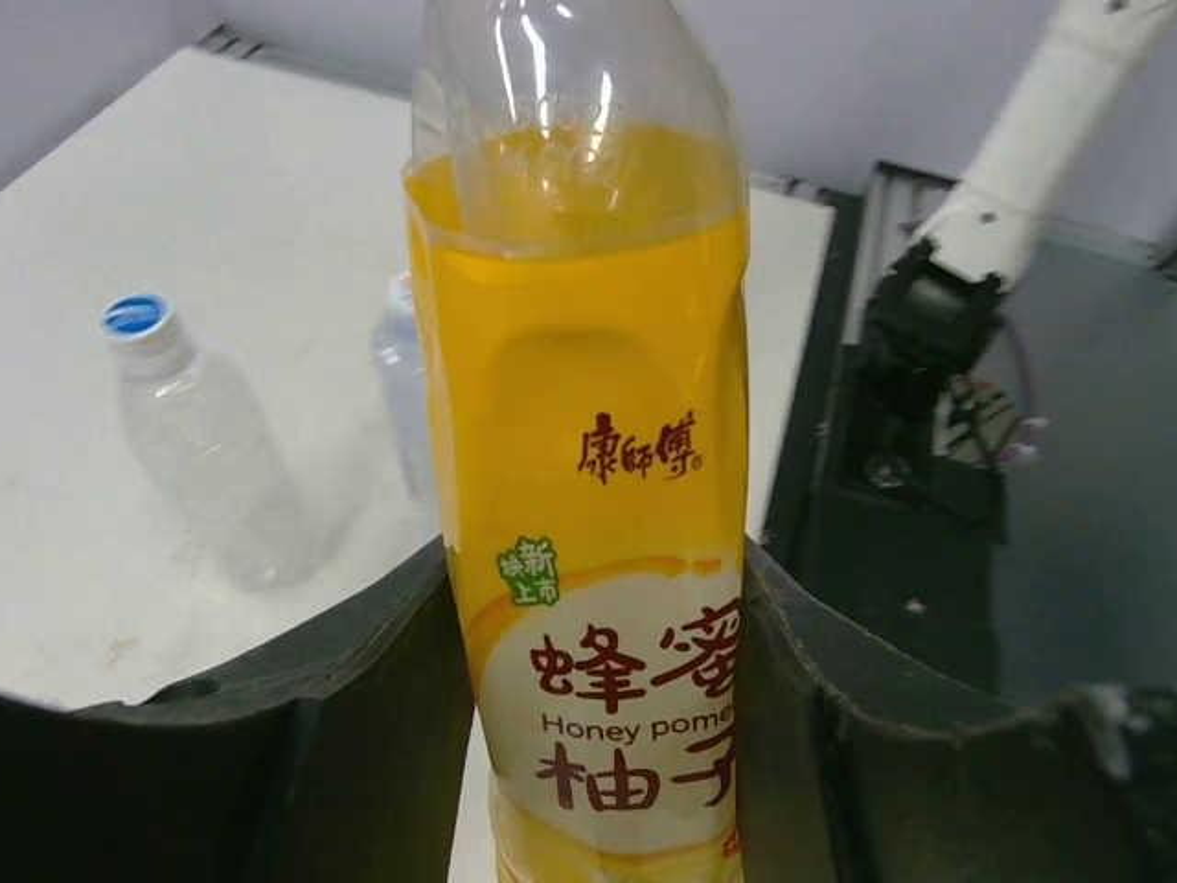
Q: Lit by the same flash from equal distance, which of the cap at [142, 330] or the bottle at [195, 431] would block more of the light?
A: The bottle.
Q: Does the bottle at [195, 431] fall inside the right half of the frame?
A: No.
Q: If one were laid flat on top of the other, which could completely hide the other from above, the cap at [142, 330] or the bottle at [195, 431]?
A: The bottle.
